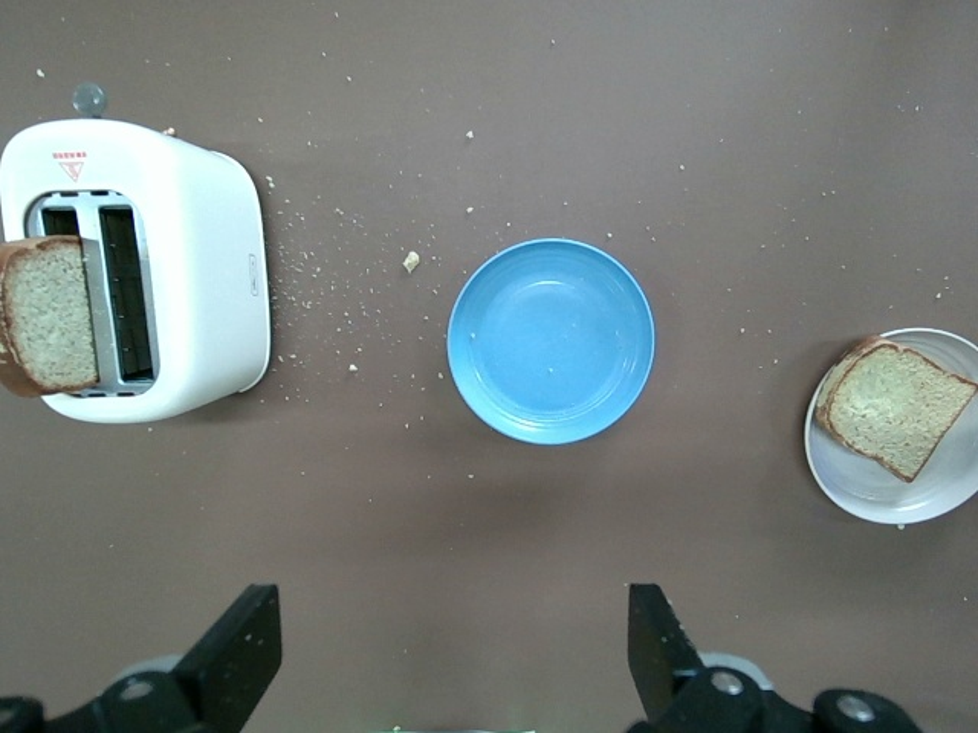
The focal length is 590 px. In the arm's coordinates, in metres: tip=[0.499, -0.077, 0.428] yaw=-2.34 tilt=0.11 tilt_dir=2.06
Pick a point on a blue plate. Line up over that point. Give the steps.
Blue plate: pixel (552, 329)
Spot straight below the gripper: (498, 352)
Offset right in the image ≈ 0.053 m
Offset up in the image ≈ 0.021 m
Image right, in the arm's axes = (cos(yaw), sin(yaw)) = (cos(-2.34), sin(-2.34)) = (-0.696, -0.718)
Image up, in the arm's axes = (-sin(yaw), cos(yaw)) = (0.718, -0.696)
Move = offset right × image right + offset up × image up = 0.053 × (-0.696, -0.718) + 0.021 × (0.718, -0.696) = (-0.022, -0.053) m
New position = tip + move = (0.499, -0.077) + (-0.022, -0.053) = (0.477, -0.130) m
Distance to move = √((-0.022)² + (-0.053)²) = 0.057 m
Already lined up (within 0.02 m)? 0.057 ≥ 0.02, so no
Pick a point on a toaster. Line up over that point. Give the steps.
Toaster: pixel (164, 213)
Spot straight below the gripper: (498, 352)
Offset right in the image ≈ -0.233 m
Offset up in the image ≈ 0.129 m
Image right, in the arm's axes = (cos(yaw), sin(yaw)) = (cos(-2.34), sin(-2.34)) = (-0.696, -0.718)
Image up, in the arm's axes = (-sin(yaw), cos(yaw)) = (0.718, -0.696)
Move = offset right × image right + offset up × image up = -0.233 × (-0.696, -0.718) + 0.129 × (0.718, -0.696) = (0.255, 0.078) m
New position = tip + move = (0.499, -0.077) + (0.255, 0.078) = (0.754, 0.001) m
Distance to move = √(0.255² + 0.078²) = 0.267 m
Already lined up (within 0.02 m)? 0.267 ≥ 0.02, so no
